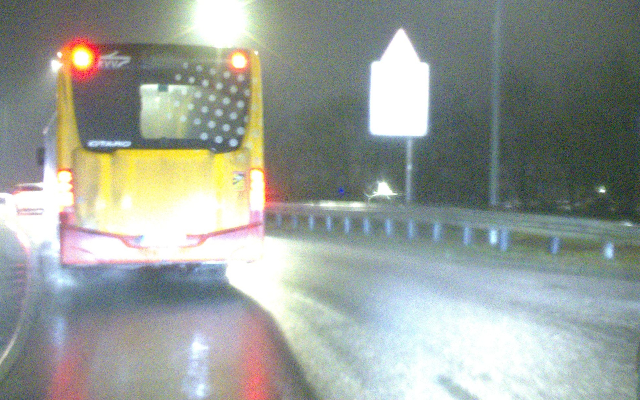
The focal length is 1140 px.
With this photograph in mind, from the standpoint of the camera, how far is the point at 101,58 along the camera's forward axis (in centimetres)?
1316

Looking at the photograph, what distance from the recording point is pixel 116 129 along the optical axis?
43.5 feet

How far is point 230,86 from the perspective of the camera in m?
13.5

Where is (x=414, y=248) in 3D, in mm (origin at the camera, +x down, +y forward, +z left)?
(958, 20843, -1768)

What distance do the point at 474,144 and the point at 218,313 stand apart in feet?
42.6

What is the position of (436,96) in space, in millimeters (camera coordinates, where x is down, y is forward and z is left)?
(-2218, 25612, -2669)

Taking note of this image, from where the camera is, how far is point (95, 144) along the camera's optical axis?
13.2 m

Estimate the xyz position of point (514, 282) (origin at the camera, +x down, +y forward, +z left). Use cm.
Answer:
(117, 1552, -267)

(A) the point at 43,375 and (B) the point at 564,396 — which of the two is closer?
(B) the point at 564,396

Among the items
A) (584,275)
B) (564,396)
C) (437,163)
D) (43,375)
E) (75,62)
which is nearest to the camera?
(564,396)

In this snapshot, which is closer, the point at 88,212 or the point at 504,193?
the point at 88,212

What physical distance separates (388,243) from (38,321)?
11.2 metres

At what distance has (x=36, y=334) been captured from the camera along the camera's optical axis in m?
11.0

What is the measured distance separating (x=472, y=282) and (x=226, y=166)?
13.6ft

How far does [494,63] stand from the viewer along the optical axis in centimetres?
2547

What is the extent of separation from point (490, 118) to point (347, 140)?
10.6 ft

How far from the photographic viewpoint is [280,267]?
13.7 m

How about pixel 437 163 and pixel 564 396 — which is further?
pixel 437 163

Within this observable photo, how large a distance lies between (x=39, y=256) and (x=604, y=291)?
274 inches

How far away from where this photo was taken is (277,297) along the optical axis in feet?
45.6

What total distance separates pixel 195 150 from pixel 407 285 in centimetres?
351

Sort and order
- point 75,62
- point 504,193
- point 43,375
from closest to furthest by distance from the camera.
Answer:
point 43,375 → point 75,62 → point 504,193

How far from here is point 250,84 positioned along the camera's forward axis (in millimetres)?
13601
